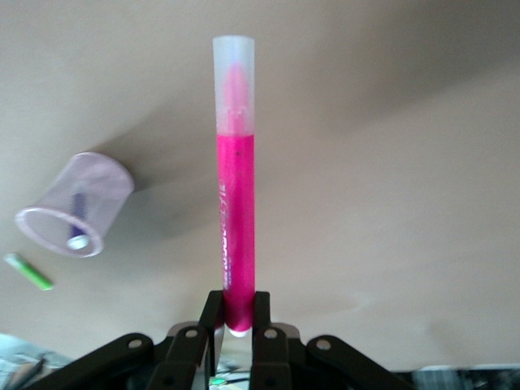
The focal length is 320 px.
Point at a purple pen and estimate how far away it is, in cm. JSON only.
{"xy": [80, 215], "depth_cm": 34.2}
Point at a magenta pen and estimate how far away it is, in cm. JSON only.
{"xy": [236, 210], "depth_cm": 12.4}
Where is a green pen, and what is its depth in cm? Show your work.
Pixel: (29, 273)
Opposite edges: (7, 254), (51, 289)
Apparent size = sqrt((51 - 7)**2 + (289 - 254)**2) = 56 px
Actual size ~ 12.6 cm
Depth = focal length * actual size / apparent size = 320 * 12.6 / 56 = 72.0 cm
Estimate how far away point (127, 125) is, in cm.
34.3
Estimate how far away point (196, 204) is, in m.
0.42
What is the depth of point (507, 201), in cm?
33.8
